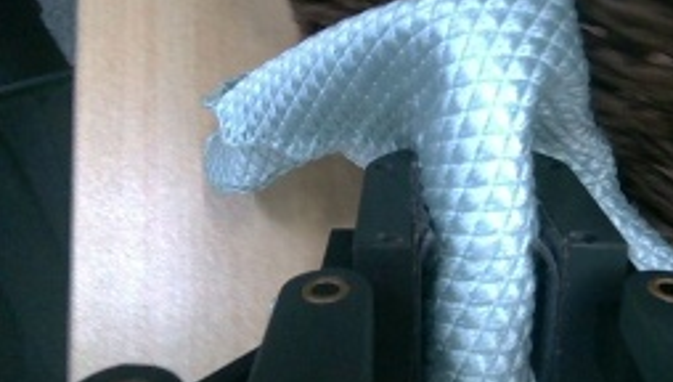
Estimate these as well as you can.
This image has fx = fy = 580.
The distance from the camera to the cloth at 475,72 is 2.9 inches.
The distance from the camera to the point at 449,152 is 3.1 inches.
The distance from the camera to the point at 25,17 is 14.4 inches.
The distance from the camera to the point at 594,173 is 3.7 inches.
